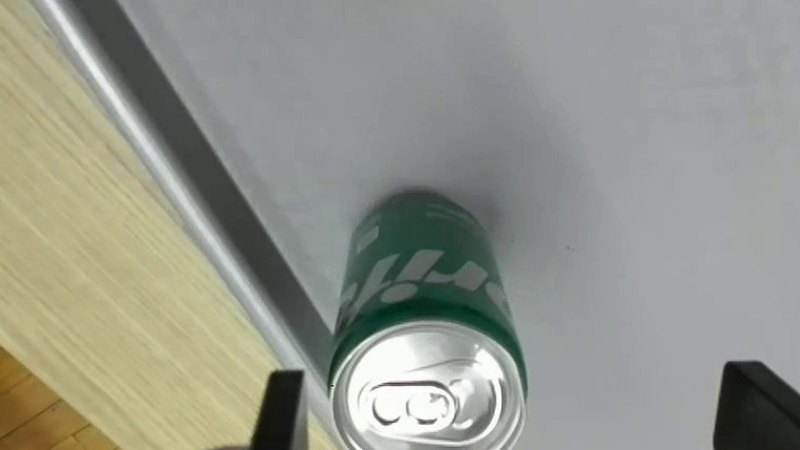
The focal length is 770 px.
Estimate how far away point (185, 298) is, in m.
0.315
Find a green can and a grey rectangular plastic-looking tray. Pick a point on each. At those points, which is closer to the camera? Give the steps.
Green can: pixel (429, 359), depth: about 20.4 cm
Grey rectangular plastic-looking tray: pixel (718, 118), depth: about 27.6 cm
Compare the depths: 20.4 < 27.6
Closer to the camera: green can
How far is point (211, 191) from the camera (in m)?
0.285
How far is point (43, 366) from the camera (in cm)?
33.1
